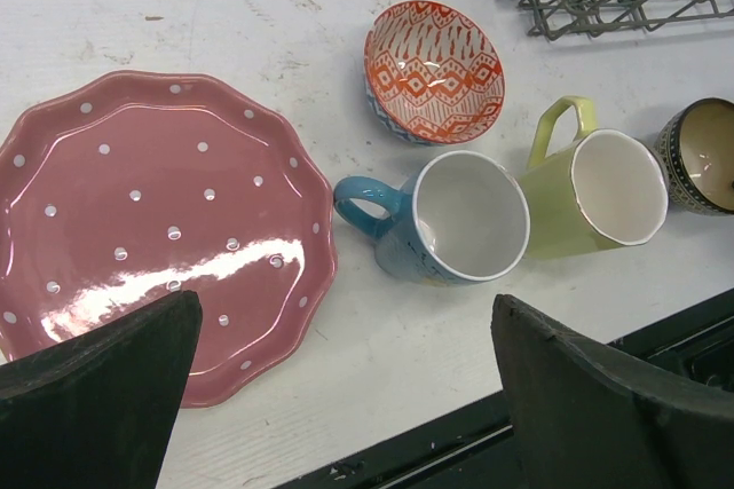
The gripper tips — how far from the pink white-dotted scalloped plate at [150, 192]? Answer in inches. roughly 7.6 inches
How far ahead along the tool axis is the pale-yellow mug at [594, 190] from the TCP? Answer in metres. roughly 0.184 metres
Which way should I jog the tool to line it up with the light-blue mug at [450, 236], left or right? right
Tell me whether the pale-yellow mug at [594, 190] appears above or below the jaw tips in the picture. above
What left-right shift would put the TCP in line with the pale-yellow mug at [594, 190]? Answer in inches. right by 6.9 inches
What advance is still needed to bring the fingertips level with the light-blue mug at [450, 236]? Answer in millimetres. roughly 163 millimetres
